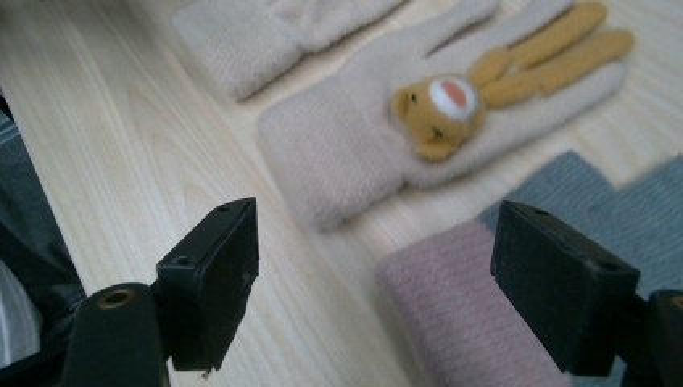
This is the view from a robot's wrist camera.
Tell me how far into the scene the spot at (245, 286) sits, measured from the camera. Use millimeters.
~85 mm

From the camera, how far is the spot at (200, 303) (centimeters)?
~6.4 cm

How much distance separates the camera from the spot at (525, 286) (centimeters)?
~8.2 cm

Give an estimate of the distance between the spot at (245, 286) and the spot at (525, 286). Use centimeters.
~6.7 cm

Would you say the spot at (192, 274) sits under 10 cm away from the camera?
Yes

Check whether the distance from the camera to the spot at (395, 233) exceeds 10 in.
No

